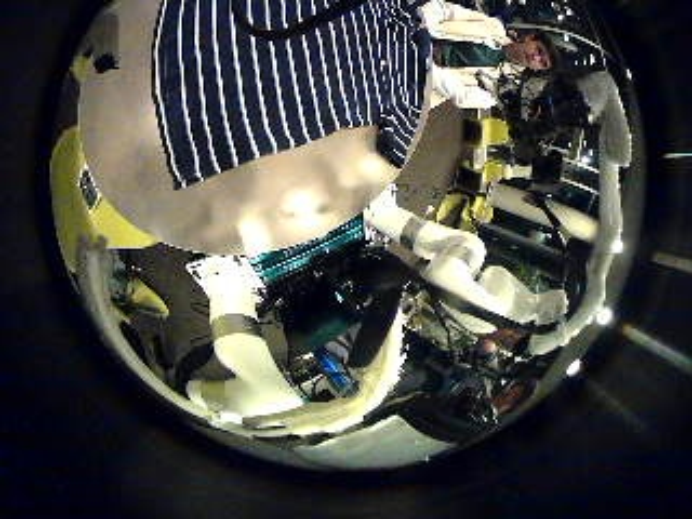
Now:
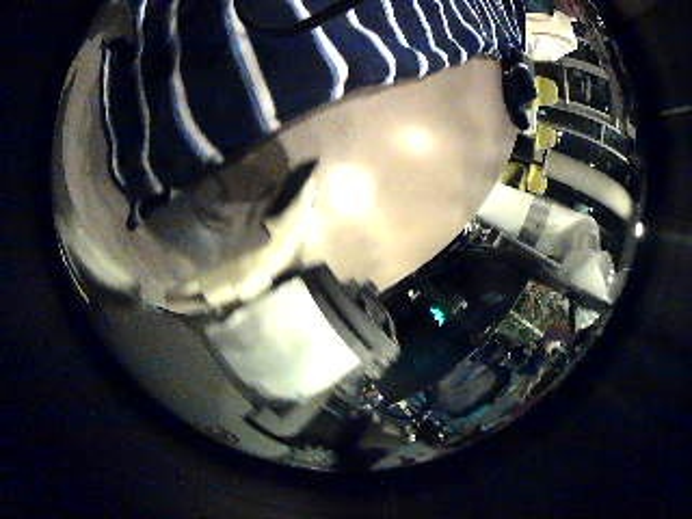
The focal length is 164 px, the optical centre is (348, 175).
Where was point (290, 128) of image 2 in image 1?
[242, 165]
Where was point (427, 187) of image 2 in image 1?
[298, 193]
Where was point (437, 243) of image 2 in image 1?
[315, 228]
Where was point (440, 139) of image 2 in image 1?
[305, 172]
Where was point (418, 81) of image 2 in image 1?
[293, 149]
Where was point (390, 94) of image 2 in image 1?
[278, 155]
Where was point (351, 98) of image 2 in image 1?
[262, 157]
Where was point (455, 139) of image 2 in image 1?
[316, 173]
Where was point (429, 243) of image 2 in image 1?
[307, 225]
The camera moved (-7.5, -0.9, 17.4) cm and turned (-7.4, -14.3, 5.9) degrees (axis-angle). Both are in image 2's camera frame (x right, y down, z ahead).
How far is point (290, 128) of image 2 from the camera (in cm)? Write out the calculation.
In image 1: (242, 165)
Lens distortion: too large to triangulate
Depth: about 7.2 cm
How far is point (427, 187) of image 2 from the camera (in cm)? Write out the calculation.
In image 1: (298, 193)
Lens distortion: small
Corrected for the turn = (298, 193) rotated by (7.4, 14.3, -5.9) degrees = (341, 174)
Shift in x = 341 - 427 = -86 px
Pixels from centre = 341 - 348 = -7 px
Depth = (focal length * move right - pixels from centre * move ahead) / shift = (164 * (-7.5) - (-7) * 17.4) / (-86) = (-1230 - (-121.8)) / (-86) = -1108.2 / (-86) = 12.9 cm
